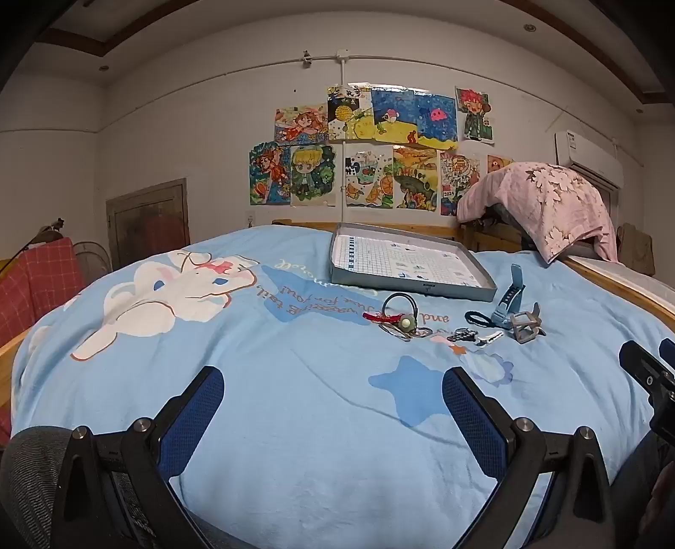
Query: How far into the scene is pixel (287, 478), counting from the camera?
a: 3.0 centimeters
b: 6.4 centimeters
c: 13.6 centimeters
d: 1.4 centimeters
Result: c
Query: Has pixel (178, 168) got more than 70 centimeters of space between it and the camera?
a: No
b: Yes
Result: b
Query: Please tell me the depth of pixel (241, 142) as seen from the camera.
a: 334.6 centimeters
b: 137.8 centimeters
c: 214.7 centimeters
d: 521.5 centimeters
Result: b
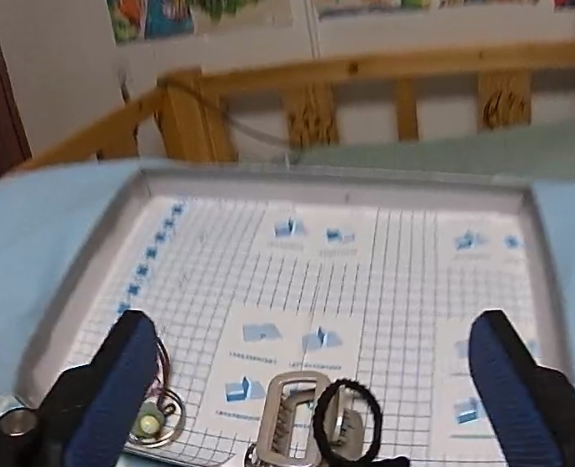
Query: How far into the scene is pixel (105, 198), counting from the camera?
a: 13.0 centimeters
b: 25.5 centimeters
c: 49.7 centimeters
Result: c
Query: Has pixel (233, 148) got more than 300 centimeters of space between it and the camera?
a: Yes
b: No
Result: b
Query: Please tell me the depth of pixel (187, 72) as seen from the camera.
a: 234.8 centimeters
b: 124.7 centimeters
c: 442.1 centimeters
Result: b
